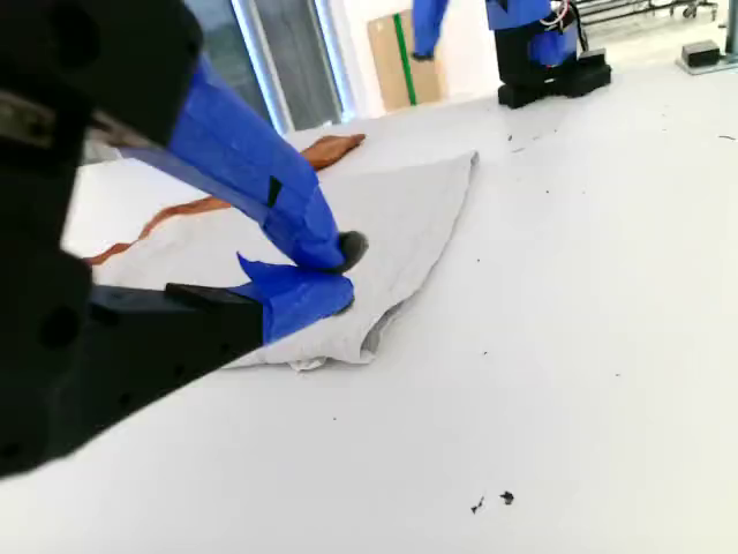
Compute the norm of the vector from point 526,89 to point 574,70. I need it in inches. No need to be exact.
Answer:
2in
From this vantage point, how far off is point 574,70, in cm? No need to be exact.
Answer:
58cm
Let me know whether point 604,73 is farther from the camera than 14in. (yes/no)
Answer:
Yes
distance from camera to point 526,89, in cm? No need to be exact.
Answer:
59cm
